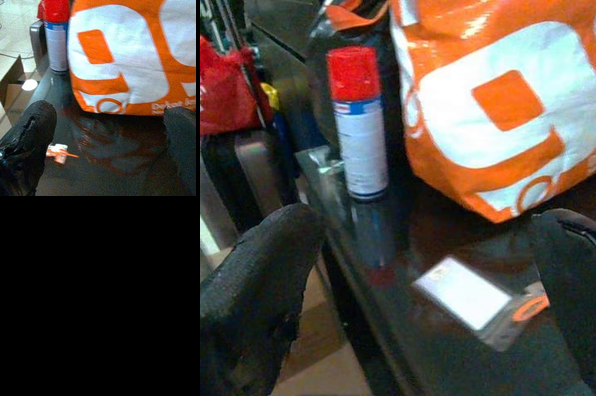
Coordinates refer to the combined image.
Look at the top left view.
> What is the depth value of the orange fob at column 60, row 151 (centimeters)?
The orange fob at column 60, row 151 sits about 30.2 cm away.
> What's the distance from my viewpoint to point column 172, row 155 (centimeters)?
About 9.1 cm.
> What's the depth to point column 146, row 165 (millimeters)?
It's roughly 305 mm from the lens.
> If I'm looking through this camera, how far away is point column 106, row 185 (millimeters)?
Estimated at 277 mm.
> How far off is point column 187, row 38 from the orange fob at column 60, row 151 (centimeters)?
The distance is about 28.0 cm.
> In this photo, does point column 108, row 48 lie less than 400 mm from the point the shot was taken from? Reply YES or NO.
YES
